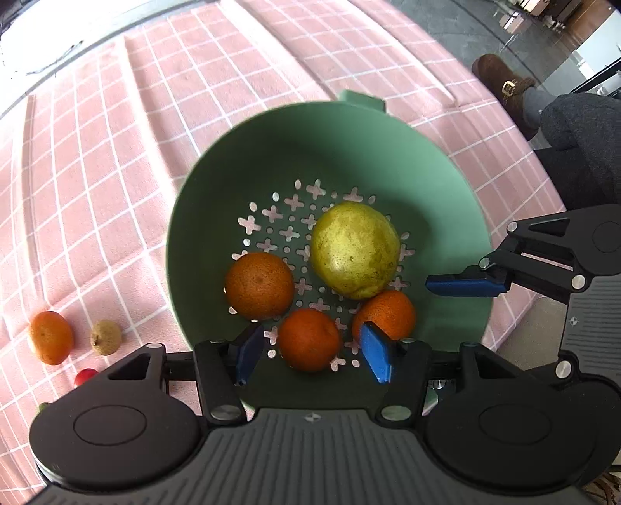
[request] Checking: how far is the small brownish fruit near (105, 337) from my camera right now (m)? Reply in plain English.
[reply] Roughly 0.166 m from the viewpoint.
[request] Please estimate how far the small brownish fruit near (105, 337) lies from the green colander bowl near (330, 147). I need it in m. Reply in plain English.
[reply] About 0.217 m apart.
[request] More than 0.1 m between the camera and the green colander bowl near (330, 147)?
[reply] yep
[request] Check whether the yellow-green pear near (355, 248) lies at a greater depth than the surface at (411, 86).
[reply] nope
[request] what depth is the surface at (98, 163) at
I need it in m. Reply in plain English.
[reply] I'd say 0.213 m.
